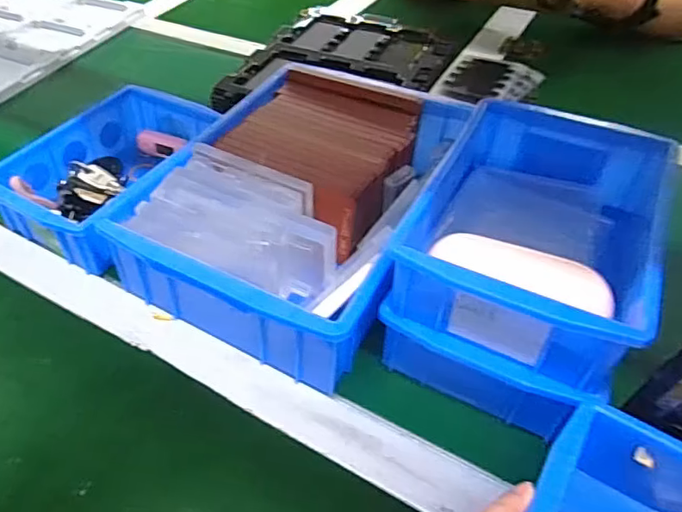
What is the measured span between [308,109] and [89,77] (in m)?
0.406

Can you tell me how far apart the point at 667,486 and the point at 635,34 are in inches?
28.04

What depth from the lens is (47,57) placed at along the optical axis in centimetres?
70.4

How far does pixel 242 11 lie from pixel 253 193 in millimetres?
584

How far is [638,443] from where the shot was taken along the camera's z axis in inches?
12.60

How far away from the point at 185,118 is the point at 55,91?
28.8cm

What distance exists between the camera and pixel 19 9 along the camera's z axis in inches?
32.60

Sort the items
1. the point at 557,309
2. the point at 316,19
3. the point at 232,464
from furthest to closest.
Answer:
the point at 316,19 > the point at 232,464 > the point at 557,309

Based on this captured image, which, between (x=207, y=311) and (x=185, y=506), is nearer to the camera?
(x=185, y=506)

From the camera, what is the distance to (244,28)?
863 mm

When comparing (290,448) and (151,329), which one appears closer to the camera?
(290,448)

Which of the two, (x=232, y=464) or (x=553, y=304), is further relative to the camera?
(x=232, y=464)

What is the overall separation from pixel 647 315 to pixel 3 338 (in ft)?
1.384

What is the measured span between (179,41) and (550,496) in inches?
30.16

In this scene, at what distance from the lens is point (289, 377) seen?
39.5cm

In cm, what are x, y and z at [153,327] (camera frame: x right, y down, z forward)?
(-14.4, 5.5, 41.1)

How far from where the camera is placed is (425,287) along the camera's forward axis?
0.333 meters

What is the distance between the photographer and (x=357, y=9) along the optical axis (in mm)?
852

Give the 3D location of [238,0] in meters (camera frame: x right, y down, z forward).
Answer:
(-0.169, -0.420, 0.883)

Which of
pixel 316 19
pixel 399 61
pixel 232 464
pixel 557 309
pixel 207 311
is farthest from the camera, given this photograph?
pixel 316 19

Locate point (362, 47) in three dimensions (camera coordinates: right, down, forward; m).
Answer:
(0.024, -0.267, 0.715)

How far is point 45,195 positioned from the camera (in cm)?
49.4

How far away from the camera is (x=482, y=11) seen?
0.866 meters
